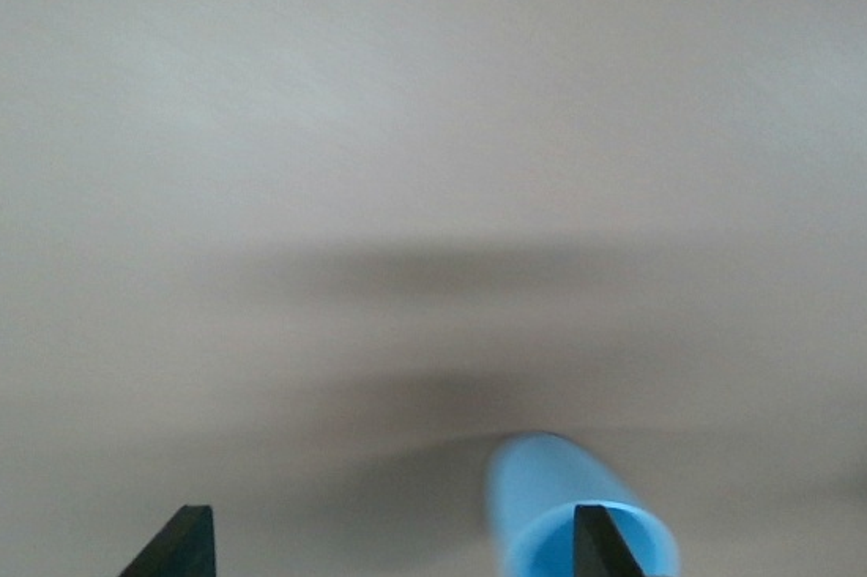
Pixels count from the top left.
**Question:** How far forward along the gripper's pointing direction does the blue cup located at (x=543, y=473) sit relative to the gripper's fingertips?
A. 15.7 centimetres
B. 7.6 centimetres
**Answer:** A.

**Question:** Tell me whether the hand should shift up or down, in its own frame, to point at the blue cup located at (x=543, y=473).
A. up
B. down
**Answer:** B.

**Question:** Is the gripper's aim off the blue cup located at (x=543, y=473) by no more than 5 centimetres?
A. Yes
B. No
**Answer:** B.

